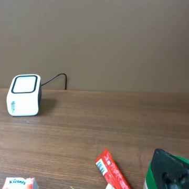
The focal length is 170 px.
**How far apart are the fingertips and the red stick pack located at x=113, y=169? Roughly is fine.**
225 millimetres in a straight line.

